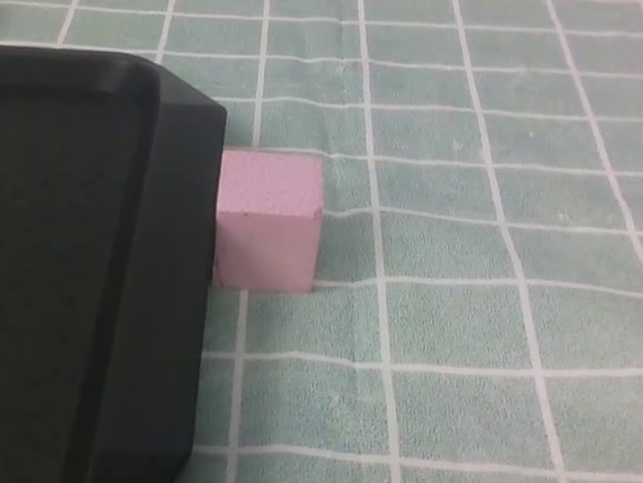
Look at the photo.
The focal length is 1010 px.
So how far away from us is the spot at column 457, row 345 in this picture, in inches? 13.9 in
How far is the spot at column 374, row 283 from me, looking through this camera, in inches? 14.9 in
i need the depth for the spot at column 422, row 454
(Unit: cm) 31.1 cm
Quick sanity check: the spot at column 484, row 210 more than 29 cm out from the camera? yes
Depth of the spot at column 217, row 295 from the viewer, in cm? 36.4 cm
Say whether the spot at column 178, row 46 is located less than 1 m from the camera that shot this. yes
